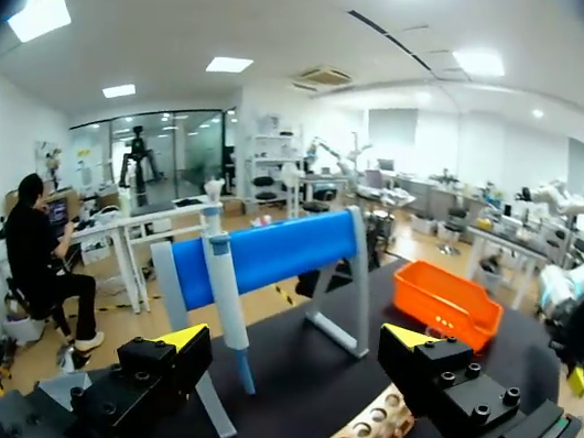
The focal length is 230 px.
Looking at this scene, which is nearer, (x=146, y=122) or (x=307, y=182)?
(x=307, y=182)

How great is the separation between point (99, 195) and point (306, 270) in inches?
155.86

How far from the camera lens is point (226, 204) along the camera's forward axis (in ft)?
13.258

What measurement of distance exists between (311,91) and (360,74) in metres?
1.710

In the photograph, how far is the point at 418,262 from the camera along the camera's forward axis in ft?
1.911

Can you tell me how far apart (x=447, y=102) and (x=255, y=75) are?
3.730m

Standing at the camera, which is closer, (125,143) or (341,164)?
(341,164)

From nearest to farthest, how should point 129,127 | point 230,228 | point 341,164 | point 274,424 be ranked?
point 274,424 → point 341,164 → point 230,228 → point 129,127

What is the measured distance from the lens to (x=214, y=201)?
5.600 feet

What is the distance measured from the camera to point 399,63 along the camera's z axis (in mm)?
2585

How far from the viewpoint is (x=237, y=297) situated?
0.212 m

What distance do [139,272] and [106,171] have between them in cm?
398.9

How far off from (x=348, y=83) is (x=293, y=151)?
1937 millimetres

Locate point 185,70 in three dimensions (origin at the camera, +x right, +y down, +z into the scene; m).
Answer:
(-1.741, -2.517, 3.030)

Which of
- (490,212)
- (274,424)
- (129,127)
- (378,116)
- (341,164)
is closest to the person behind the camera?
(274,424)

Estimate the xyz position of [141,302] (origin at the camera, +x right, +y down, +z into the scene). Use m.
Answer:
(-1.299, 0.680, 1.615)

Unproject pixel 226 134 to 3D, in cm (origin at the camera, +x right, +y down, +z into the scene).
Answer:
(-165.0, -217.1, 553.6)

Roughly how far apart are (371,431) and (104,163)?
5.996 metres

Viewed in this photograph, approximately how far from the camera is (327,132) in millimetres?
5612

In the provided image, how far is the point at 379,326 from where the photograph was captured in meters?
0.463

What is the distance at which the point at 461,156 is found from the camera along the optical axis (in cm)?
383.1

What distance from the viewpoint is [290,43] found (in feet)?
7.906

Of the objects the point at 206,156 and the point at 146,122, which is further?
the point at 206,156
